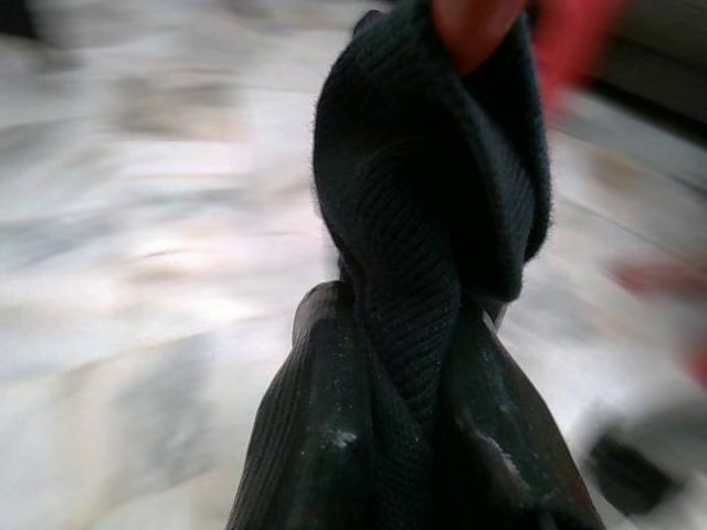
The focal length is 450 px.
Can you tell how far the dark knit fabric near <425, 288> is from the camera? 6.1cm.
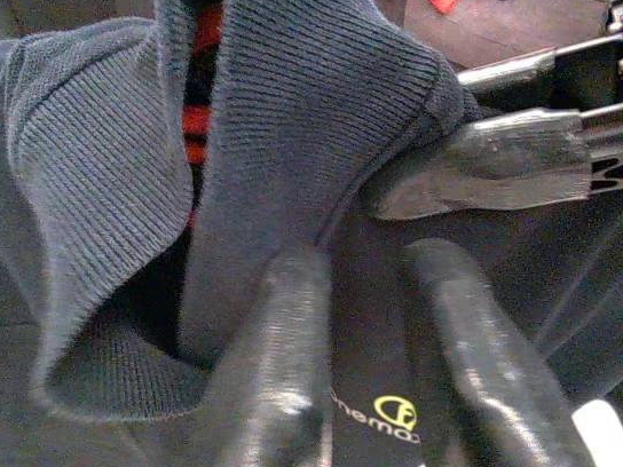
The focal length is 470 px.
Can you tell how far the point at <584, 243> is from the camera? 13.7cm.
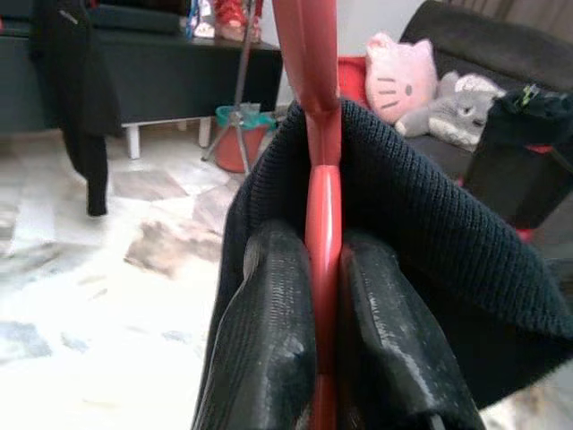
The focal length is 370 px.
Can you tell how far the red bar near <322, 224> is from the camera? 8.5cm.
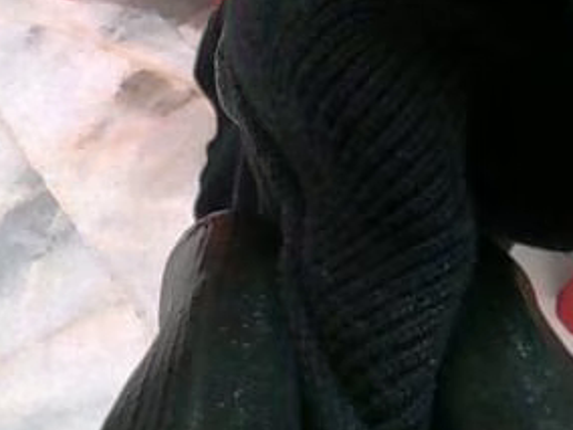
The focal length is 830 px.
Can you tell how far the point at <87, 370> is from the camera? 86.5cm.
